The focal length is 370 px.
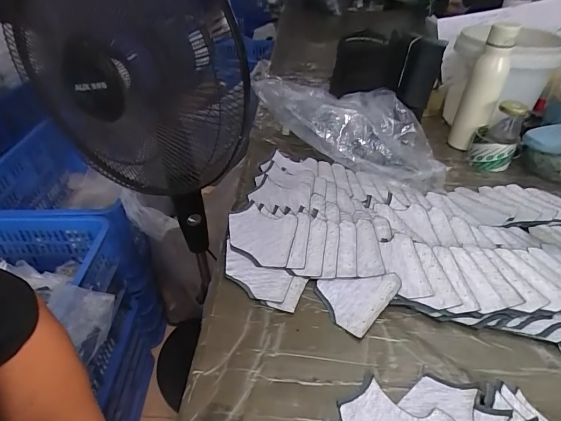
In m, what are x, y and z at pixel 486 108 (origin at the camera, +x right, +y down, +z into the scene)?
(0.418, -0.207, 0.753)

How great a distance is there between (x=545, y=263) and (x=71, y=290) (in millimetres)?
747

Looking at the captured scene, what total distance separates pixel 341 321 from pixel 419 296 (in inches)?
4.10

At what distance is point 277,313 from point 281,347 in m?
0.046

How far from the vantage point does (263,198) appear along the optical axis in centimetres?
61.4

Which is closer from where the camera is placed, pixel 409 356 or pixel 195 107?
pixel 409 356

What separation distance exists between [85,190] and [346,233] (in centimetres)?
120.2

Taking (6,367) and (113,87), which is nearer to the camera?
(6,367)

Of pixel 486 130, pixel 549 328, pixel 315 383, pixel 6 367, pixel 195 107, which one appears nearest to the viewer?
pixel 6 367

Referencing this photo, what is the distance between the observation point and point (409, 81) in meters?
0.672

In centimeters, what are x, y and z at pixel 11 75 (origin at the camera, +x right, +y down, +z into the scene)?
(-137.2, -68.7, 189.2)

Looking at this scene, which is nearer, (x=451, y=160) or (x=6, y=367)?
(x=6, y=367)

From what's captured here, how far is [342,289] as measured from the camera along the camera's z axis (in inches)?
18.75

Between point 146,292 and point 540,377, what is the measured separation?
39.17 inches

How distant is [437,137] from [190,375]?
719mm

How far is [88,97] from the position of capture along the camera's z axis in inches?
21.46

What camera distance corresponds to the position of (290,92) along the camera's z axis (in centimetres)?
66.1

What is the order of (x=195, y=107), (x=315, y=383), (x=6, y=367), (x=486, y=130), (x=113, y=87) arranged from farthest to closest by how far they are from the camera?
(x=486, y=130) → (x=195, y=107) → (x=113, y=87) → (x=315, y=383) → (x=6, y=367)

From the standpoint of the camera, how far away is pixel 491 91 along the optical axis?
0.721m

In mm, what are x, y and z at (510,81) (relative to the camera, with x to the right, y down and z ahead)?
(502, -282, 812)

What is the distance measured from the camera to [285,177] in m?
0.667

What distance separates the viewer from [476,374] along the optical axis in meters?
0.402

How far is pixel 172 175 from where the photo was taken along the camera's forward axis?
67.2cm
